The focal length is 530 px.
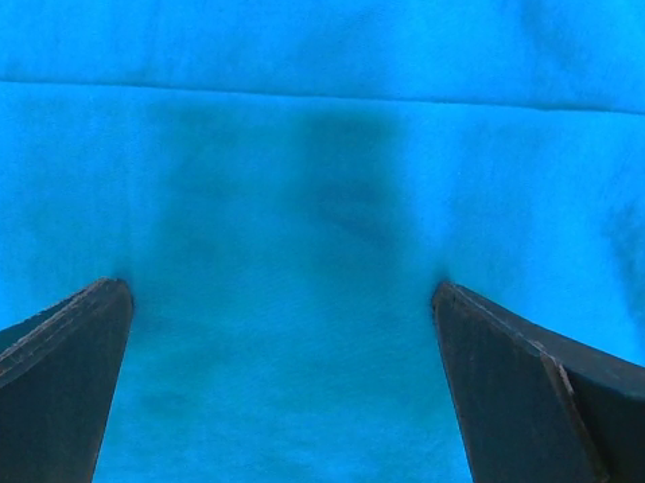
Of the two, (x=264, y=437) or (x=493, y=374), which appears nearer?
(x=493, y=374)

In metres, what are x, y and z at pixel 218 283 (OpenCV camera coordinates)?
(-0.029, 0.012, 0.146)

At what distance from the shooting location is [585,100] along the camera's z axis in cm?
14.4

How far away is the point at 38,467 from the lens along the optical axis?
9.4 cm

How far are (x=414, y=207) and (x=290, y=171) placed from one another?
0.115ft

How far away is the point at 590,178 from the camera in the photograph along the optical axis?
0.147 meters

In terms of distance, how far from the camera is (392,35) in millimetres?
137

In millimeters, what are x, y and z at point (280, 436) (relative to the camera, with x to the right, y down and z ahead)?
(-12, 57, 155)

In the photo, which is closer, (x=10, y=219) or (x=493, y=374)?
(x=493, y=374)

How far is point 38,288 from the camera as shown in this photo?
0.144 m

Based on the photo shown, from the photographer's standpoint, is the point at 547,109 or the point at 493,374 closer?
the point at 493,374

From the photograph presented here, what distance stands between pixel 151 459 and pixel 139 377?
2.6 cm

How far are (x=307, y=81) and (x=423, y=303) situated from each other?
6.9 centimetres

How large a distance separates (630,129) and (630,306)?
5.0cm

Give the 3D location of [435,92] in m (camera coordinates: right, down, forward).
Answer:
(0.029, -0.039, 0.139)

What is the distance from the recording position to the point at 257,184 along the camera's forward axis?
5.60 inches

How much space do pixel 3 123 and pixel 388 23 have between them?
0.106m

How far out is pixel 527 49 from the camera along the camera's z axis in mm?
140

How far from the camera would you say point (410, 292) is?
150mm

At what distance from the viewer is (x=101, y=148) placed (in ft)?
0.455

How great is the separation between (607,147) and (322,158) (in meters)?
0.077
